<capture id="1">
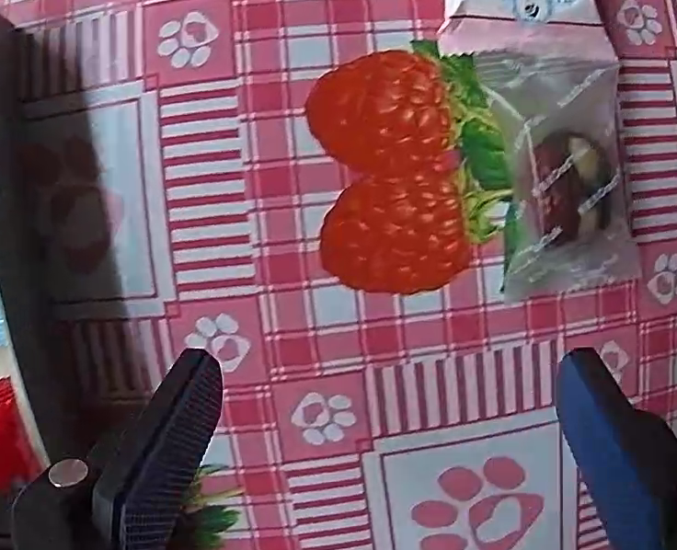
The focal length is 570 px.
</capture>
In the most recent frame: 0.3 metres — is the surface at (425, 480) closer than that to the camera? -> Yes
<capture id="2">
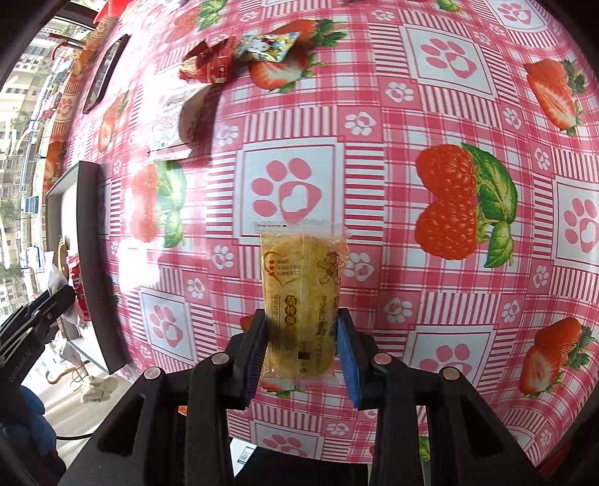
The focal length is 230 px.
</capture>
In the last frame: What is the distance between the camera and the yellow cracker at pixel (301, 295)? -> 0.096 metres
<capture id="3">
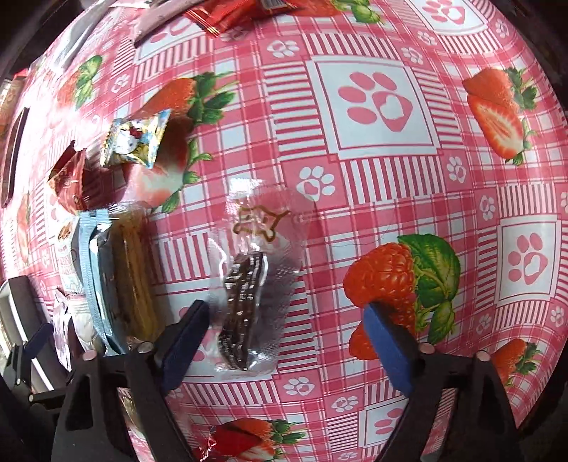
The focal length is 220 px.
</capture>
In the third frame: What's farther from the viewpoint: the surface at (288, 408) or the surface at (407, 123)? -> The surface at (288, 408)
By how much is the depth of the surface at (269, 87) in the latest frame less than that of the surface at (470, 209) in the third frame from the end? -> 0.063 metres
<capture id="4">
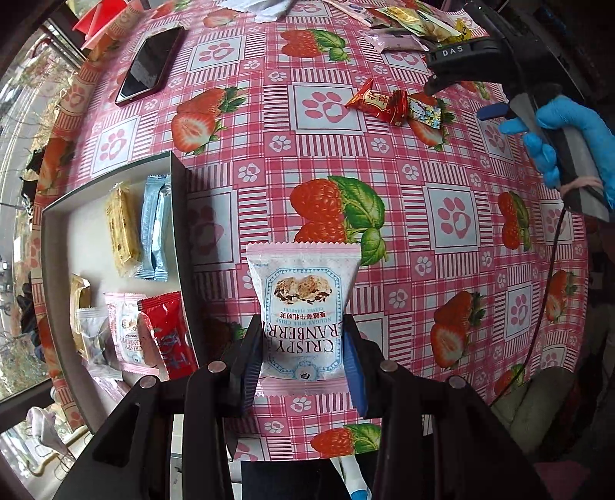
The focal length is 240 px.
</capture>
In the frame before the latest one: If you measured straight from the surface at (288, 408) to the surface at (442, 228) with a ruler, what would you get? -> 0.168 metres
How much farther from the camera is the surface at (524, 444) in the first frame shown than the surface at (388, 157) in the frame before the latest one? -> 0.071 metres
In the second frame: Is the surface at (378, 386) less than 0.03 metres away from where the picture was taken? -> No
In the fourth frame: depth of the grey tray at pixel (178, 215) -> 0.170 metres
